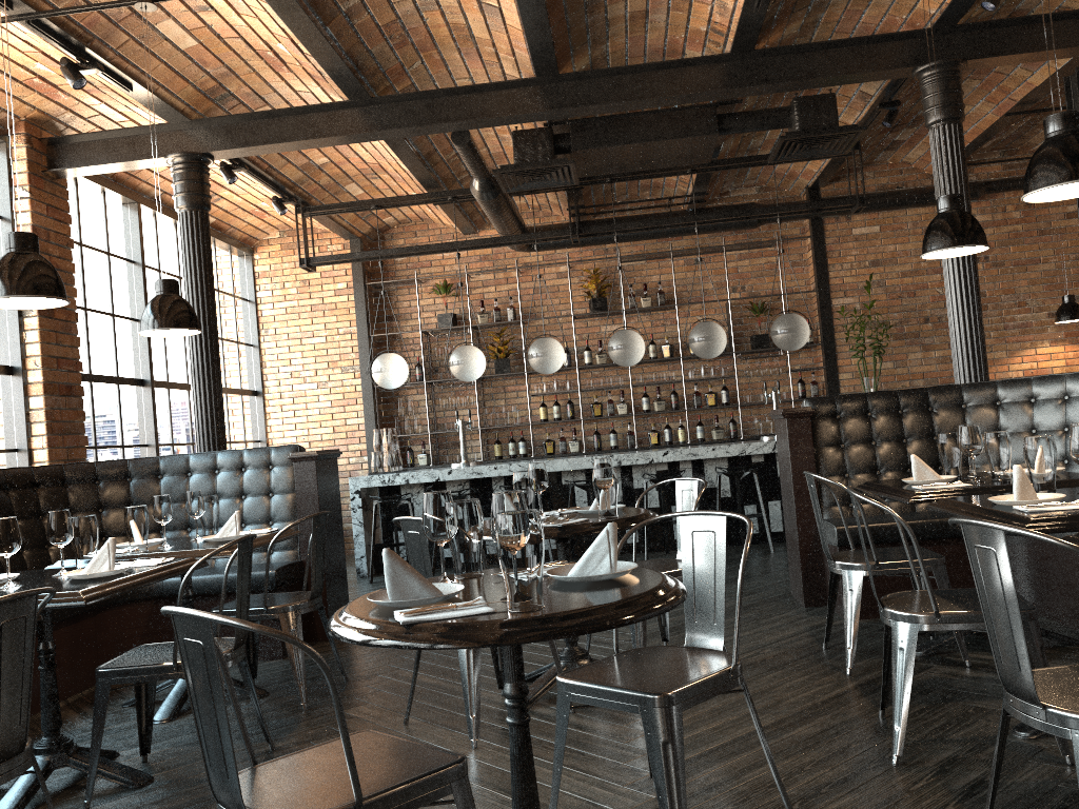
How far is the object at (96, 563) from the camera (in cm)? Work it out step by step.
Opposite edges: (63, 576), (115, 560)
Actual size ≈ 19.8 cm
Size in pixels = √((115 - 63)² + (576 - 560)²) = 54 px
Focal length ≈ 930 px
Distance from the camera = focal length × actual size / size in pixels = 930 × 19.8 / 54 = 341.0 cm
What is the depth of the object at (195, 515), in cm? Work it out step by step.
Opposite edges: (199, 491), (196, 544)
Actual size ≈ 26.4 cm
Size in pixels = √((199 - 196)² + (544 - 491)²) = 53 px
Distance from the camera = focal length × actual size / size in pixels = 930 × 26.4 / 53 = 463.2 cm
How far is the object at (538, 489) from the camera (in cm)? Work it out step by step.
Opposite edges: (531, 462), (542, 515)
Actual size ≈ 24.4 cm
Size in pixels = √((542 - 531)² + (515 - 462)²) = 54 px
Distance from the camera = focal length × actual size / size in pixels = 930 × 24.4 / 54 = 420.2 cm
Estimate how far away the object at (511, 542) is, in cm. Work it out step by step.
Opposite edges: (510, 493), (514, 593)
Actual size ≈ 23.0 cm
Size in pixels = √((514 - 510)² + (593 - 493)²) = 100 px
Distance from the camera = focal length × actual size / size in pixels = 930 × 23.0 / 100 = 213.9 cm
